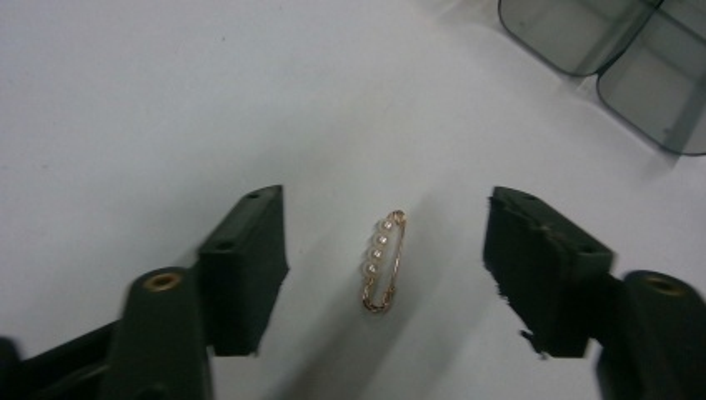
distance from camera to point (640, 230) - 153 mm.
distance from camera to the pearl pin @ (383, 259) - 130 mm.
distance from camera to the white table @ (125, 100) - 138 mm.
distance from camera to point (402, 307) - 125 mm.
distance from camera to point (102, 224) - 119 mm.
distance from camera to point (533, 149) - 160 mm.
